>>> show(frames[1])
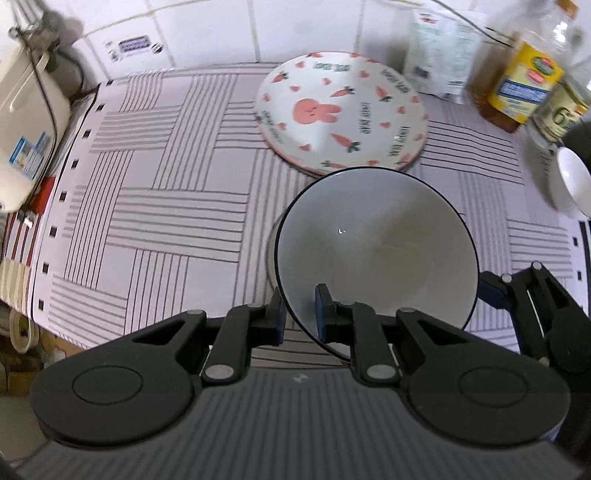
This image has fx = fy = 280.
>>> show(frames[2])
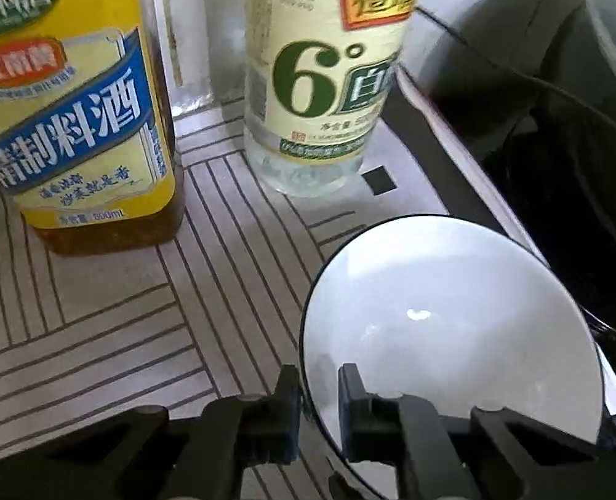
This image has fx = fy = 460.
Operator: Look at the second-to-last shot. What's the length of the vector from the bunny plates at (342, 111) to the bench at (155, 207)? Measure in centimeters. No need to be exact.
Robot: 26 cm
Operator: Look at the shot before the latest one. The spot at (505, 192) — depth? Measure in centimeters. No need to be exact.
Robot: 31 cm
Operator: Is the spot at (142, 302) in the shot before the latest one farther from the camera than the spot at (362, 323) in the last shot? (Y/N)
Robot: Y
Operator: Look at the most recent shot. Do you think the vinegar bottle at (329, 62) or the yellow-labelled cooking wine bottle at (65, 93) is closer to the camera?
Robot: The yellow-labelled cooking wine bottle
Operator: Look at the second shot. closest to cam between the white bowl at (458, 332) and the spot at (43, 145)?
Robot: The spot at (43, 145)
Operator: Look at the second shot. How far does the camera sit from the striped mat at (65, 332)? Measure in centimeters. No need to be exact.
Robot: 19 cm
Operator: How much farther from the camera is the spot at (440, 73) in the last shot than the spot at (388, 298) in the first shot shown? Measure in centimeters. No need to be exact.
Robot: 17 cm
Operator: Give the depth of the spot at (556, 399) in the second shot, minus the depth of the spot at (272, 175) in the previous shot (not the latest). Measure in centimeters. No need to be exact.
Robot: -17 cm
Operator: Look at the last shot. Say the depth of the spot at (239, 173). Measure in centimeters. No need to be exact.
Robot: 24 cm
